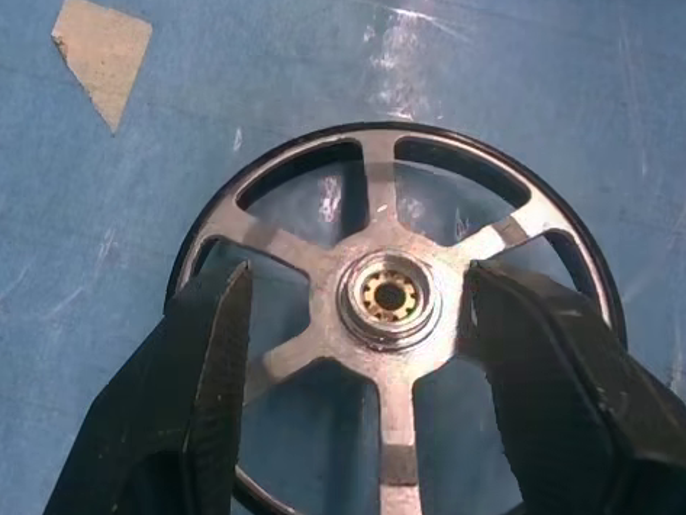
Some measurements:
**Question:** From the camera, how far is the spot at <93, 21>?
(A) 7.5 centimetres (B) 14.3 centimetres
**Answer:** B

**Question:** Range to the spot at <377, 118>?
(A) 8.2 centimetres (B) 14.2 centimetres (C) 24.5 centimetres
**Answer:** B

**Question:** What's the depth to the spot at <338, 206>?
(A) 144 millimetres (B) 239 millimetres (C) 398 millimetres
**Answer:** A

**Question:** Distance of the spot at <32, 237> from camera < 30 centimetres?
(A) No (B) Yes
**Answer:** B

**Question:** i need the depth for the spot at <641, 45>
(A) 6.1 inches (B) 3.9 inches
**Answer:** A

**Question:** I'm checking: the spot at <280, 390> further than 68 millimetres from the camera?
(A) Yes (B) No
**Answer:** A

